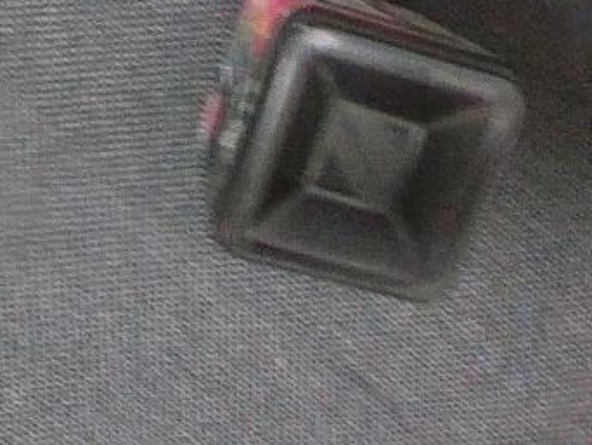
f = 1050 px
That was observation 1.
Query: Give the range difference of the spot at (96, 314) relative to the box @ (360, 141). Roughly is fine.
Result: 9 centimetres.
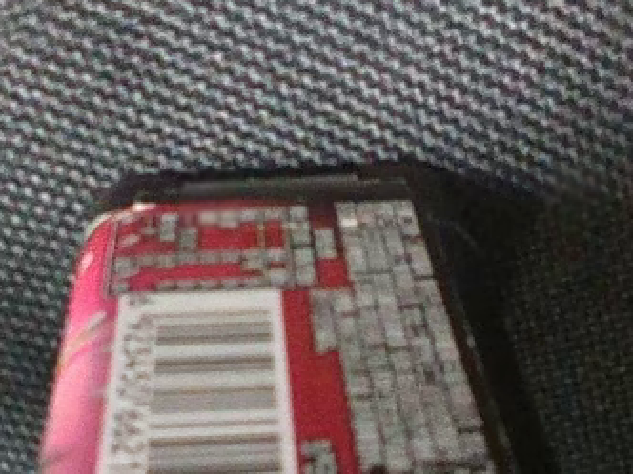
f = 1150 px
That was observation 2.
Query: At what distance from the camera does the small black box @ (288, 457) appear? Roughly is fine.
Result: 9 centimetres.
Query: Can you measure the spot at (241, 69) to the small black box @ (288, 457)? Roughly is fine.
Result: 5 centimetres.
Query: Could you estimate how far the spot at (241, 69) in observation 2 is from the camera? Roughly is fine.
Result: 13 centimetres.
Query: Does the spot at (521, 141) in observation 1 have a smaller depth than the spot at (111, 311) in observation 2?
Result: No.
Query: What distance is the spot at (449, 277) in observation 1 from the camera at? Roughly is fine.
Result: 17 centimetres.
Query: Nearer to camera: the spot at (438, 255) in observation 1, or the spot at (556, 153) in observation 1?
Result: The spot at (438, 255) in observation 1.
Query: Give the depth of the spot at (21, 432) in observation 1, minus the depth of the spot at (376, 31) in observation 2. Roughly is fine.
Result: 14 centimetres.
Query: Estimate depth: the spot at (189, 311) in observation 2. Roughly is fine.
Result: 11 centimetres.
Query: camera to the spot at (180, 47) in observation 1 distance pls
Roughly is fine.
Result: 24 centimetres.
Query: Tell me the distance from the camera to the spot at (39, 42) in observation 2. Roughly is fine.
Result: 12 centimetres.
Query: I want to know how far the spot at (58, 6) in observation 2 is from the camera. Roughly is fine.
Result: 12 centimetres.
